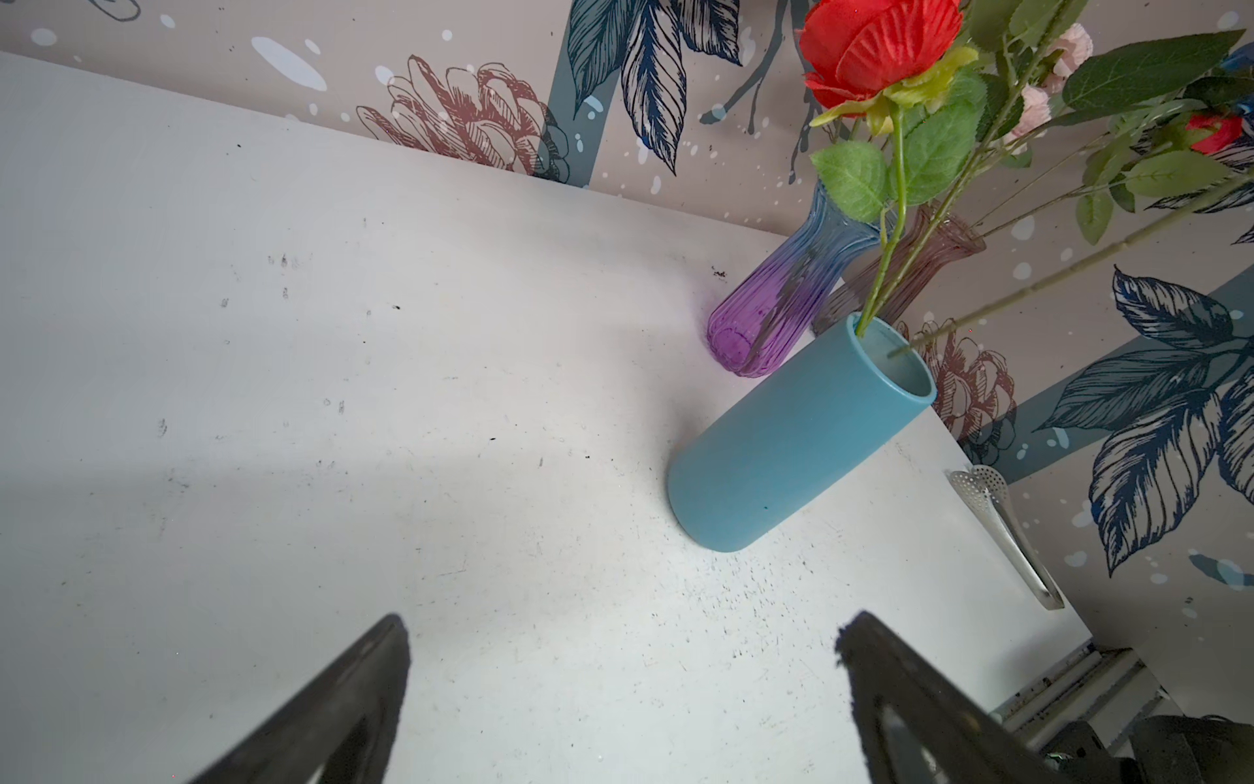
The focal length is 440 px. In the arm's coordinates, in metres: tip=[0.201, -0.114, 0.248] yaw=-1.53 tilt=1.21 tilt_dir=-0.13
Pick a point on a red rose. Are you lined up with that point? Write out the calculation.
Red rose: at (876, 48)
Where the gripper would land if lowered straight down: (459, 735)
Gap right in the image ~ 0.098 m
Gap up in the image ~ 0.229 m
Image right, in the arm's axes = (cos(yaw), sin(yaw)) = (cos(-1.53), sin(-1.53)) = (0.041, -0.999)
Image up, in the arm's axes = (-sin(yaw), cos(yaw)) = (0.999, 0.041)
Move = gap right * image right + gap up * image up = 0.098 * (0.041, -0.999) + 0.229 * (0.999, 0.041) = (0.233, -0.089) m
Target = tip + move = (0.201, -0.114) + (0.233, -0.089) = (0.434, -0.203) m
Length of the move = sqrt(0.233**2 + (-0.089)**2) = 0.249 m
Lined up (within 0.02 m)? 0.249 >= 0.02, so no
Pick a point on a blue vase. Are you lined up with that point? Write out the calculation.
Blue vase: at (794, 448)
Where the gripper would land if lowered straight down: (459, 735)
Gap right in the image ~ 0.171 m
Gap up in the image ~ 0.140 m
Image right, in the arm's axes = (cos(yaw), sin(yaw)) = (cos(-1.53), sin(-1.53)) = (0.041, -0.999)
Image up, in the arm's axes = (-sin(yaw), cos(yaw)) = (0.999, 0.041)
Move = gap right * image right + gap up * image up = 0.171 * (0.041, -0.999) + 0.140 * (0.999, 0.041) = (0.147, -0.165) m
Target = tip + move = (0.201, -0.114) + (0.147, -0.165) = (0.348, -0.279) m
Length of the move = sqrt(0.147**2 + (-0.165)**2) = 0.221 m
Lined up (within 0.02 m)? 0.221 >= 0.02, so no
